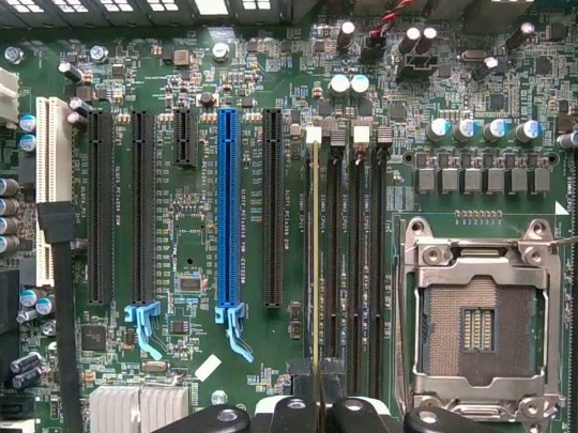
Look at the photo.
(1) For the log: distance between pixel column 128, row 145 and the open CPU socket at column 480, row 324?
[A] 19 cm [B] 30 cm
Solution: [A] 19 cm
(2) Is it more than 10 cm from the camera to the open CPU socket at column 480, row 324?
[A] Yes [B] No
Solution: [A] Yes
(3) What's the distance to pixel column 412, row 279 from the camera position?
[A] 10 cm [B] 19 cm
Solution: [B] 19 cm
(4) Roughly how far is pixel column 412, row 279 from pixel column 489, row 0 in the actual scene?
[A] 27 cm [B] 12 cm
Solution: [B] 12 cm
